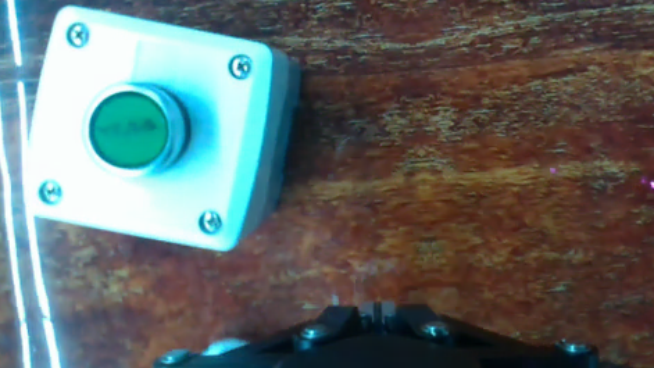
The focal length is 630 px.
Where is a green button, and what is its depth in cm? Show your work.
Location: (128, 120)
Edges: (89, 130), (168, 130)
Size in the image = 168 − 89 = 79 px
Actual size ≈ 2.3 cm
Distance from the camera = focal length × actual size ÷ size in the image = 630 × 2.3 ÷ 79 = 18.3 cm
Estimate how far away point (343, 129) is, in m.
0.276
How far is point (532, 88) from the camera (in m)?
0.275
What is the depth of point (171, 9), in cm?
27.3
